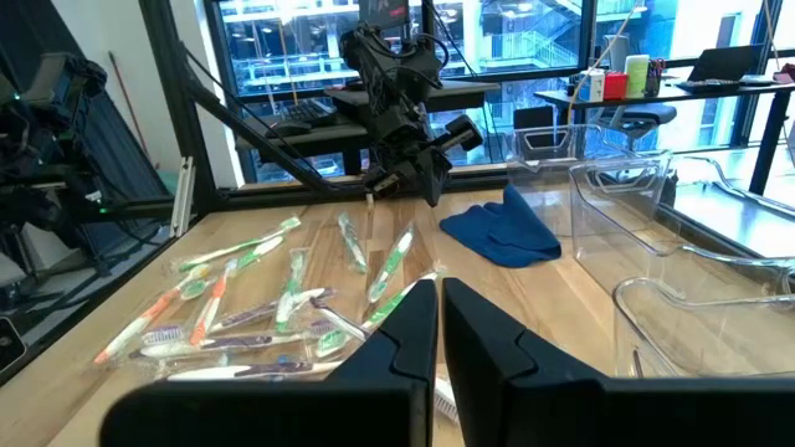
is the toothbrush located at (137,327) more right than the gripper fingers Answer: no
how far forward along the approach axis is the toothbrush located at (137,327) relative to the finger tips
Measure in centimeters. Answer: 24.0
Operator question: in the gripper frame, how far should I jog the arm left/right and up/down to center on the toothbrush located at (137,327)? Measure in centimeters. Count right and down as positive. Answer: (-28.0, 18.1)
